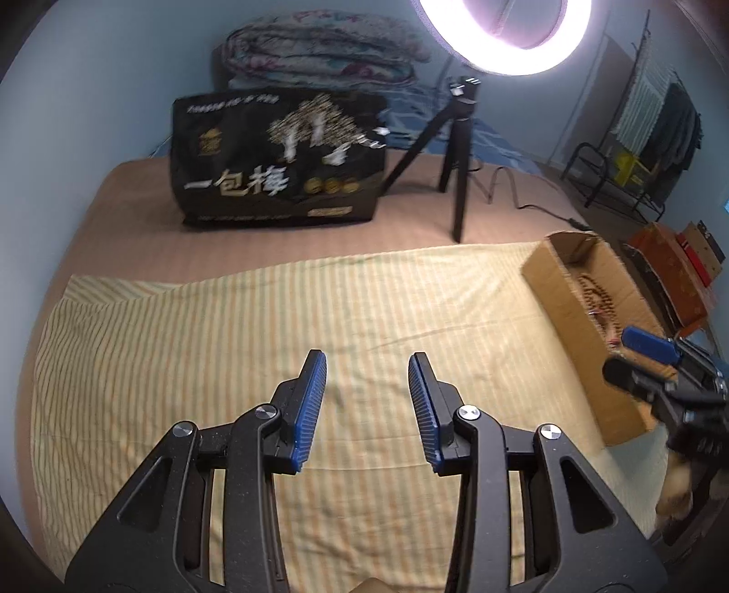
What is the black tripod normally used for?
Holding up a light or camera
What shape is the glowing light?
The glowing light is ring-shaped.
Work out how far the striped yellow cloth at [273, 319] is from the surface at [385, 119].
23.0 cm
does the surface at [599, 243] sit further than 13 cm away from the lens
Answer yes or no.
yes
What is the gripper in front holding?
The gripper in front isn't holding anything.
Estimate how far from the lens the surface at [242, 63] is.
64.9 cm
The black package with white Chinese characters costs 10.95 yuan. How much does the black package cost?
10.95 yuan
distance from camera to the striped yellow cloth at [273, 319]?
22.7 cm
